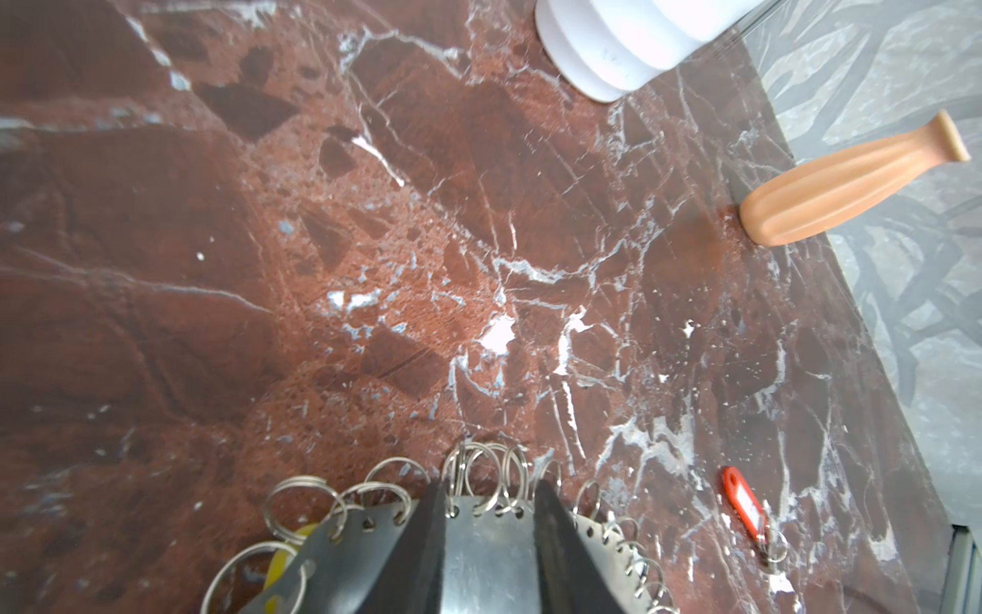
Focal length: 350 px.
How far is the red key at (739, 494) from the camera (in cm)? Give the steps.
Physical size ≈ 5.4 cm
Opposite edges: (724, 468), (767, 542)
Apparent size = √((767 − 724)² + (542 − 468)²) = 86 px
Distance from the camera = focal length × physical size / apparent size = 350 × 5.4 / 86 = 22.0 cm
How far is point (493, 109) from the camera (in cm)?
20.0
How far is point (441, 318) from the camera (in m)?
0.15
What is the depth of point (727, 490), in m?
0.21
